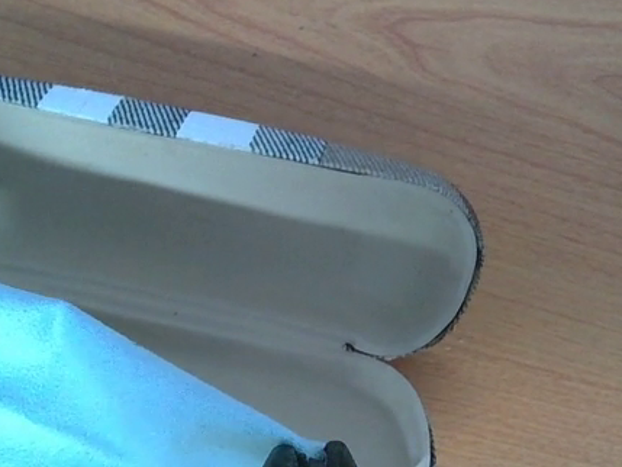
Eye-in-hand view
How far away from the viewer does pixel (x=158, y=460) sit? Tell me briefly.

About 9.8 cm.

How far away from the viewer does pixel (x=595, y=276) sit? Tell me briefly.

About 17.3 cm.

How far away from the viewer does pixel (x=67, y=102) sit? Tell me briefly.

About 13.0 cm.

How far away from the viewer does pixel (x=164, y=337) sit? Tell me briefly.

About 16.2 cm.

